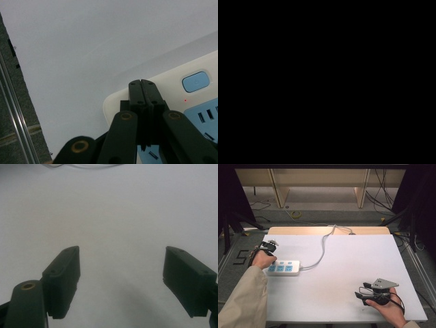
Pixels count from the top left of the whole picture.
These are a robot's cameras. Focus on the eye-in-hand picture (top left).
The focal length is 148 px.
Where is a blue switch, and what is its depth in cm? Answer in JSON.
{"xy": [195, 81], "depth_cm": 10.7}
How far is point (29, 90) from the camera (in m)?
0.165
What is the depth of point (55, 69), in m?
0.160
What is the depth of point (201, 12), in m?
0.135
